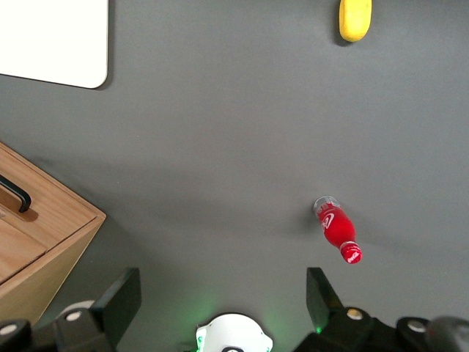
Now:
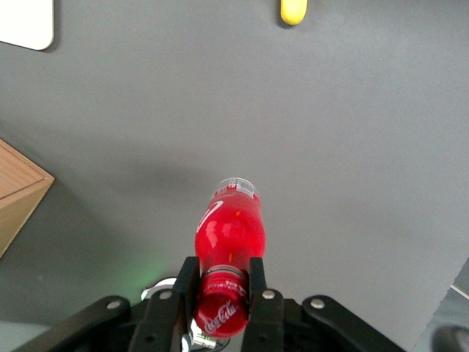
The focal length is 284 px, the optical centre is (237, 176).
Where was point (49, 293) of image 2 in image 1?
hidden
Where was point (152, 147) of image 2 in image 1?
[206, 178]
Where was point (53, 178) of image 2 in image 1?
[105, 215]
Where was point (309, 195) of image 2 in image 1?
[374, 218]
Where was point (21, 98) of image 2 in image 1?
[75, 137]
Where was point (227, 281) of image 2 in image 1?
moved
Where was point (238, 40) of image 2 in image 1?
[294, 62]
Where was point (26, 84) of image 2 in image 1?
[80, 123]
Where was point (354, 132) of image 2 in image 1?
[421, 148]
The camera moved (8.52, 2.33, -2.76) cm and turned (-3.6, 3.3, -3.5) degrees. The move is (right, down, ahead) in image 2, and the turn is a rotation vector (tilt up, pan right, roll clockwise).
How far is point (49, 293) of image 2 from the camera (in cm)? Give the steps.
Same point in image 1: hidden, so can't triangulate
Depth ≈ 74.1 cm
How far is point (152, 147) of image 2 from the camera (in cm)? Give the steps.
Same point in image 1: (206, 178)
Lens distortion: small
Corrected for the turn = (206, 178) rotated by (3.6, -3.3, 3.5) degrees = (190, 158)
Shift in x = 190 − 152 = 38 px
Pixels from centre = 190 − 237 = -47 px
Depth = (focal length × move right − pixels from centre × move ahead) ÷ shift = (284 × 8.52 − (-47) × (-2.76)) ÷ 38 = (2419.68 − 129.72) ÷ 38 = 2289.96 ÷ 38 = 60.3 cm
